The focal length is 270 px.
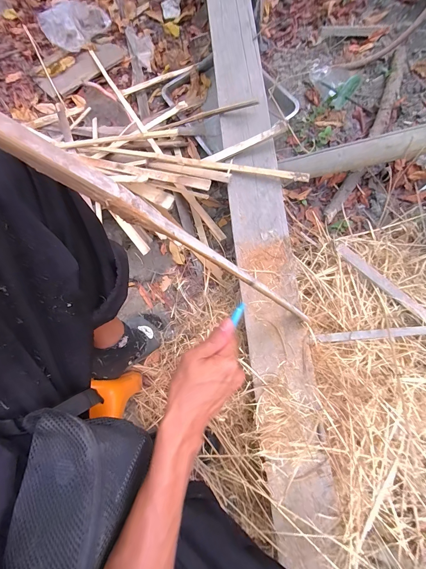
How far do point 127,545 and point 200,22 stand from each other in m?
1.444

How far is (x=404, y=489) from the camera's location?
20.80 inches

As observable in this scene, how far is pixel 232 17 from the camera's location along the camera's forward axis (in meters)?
0.689

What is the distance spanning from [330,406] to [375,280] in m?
0.295

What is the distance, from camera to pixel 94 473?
10.16 inches

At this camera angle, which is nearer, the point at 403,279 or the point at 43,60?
the point at 403,279

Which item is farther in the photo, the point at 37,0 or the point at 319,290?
the point at 37,0

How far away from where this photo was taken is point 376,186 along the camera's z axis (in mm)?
776

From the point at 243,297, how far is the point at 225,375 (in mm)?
262

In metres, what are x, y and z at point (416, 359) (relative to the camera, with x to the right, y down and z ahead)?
(0.427, 0.158, 0.588)

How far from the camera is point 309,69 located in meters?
0.888

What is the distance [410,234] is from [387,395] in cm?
38.1

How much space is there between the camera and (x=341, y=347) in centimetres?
59.2

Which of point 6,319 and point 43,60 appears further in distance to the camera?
point 43,60

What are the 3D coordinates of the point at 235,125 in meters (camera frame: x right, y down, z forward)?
(0.051, -0.366, 0.629)

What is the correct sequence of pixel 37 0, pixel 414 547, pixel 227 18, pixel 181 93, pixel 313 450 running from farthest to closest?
pixel 37 0 > pixel 181 93 > pixel 227 18 > pixel 414 547 > pixel 313 450

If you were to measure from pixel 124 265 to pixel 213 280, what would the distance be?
31.8 cm

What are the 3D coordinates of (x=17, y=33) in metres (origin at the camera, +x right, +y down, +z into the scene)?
(-0.776, -0.995, 1.047)

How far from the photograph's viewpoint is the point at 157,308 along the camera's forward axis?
72.0cm

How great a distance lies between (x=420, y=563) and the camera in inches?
20.00

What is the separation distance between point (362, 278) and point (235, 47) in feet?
2.062

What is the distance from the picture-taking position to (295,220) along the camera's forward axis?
724 mm

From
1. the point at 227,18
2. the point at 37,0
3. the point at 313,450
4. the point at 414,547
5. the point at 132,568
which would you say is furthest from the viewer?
the point at 37,0
